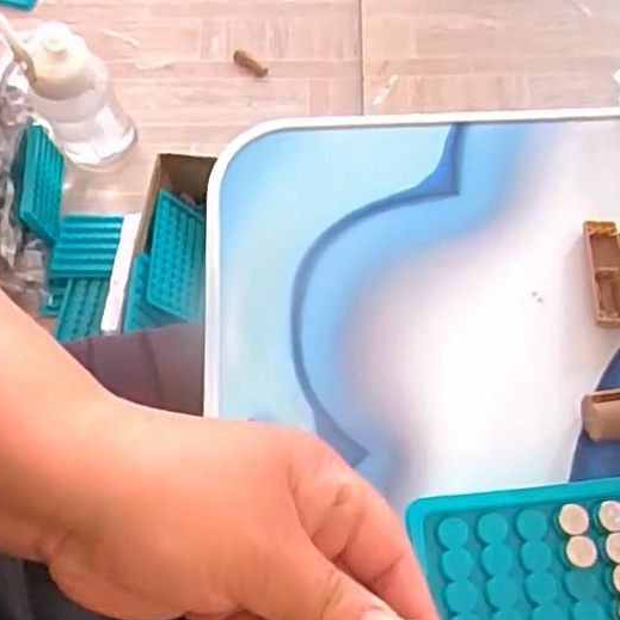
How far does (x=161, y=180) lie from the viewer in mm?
797

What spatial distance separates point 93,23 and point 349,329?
2.829 ft

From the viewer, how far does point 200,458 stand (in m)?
0.208

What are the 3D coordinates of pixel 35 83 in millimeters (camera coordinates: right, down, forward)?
(-295, -244, 777)

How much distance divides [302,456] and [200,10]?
3.099 ft

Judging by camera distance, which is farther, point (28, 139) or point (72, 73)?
point (28, 139)

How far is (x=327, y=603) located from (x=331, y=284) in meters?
0.154

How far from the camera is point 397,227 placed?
0.336 meters

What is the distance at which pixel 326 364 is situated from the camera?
317 millimetres

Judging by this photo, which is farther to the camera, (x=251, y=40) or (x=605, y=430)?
(x=251, y=40)

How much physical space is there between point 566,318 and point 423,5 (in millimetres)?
819

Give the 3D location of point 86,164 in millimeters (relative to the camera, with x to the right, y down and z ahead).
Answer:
(-288, -188, 932)

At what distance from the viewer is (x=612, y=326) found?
1.018 ft

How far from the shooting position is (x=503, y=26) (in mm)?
988

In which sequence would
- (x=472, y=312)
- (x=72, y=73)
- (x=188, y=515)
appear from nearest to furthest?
(x=188, y=515)
(x=472, y=312)
(x=72, y=73)

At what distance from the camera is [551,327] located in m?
0.320

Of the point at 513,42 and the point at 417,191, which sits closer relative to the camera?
the point at 417,191

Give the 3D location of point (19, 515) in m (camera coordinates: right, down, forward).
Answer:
(-0.083, 0.059, 0.210)

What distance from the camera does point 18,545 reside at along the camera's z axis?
0.716 ft

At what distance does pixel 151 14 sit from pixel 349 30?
28.3cm

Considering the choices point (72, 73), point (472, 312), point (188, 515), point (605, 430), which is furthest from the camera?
point (72, 73)

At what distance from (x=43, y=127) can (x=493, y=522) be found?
776mm

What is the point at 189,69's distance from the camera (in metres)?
0.977
